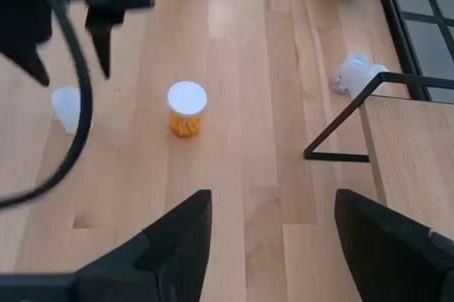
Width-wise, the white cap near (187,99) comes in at 4.4 centimetres.
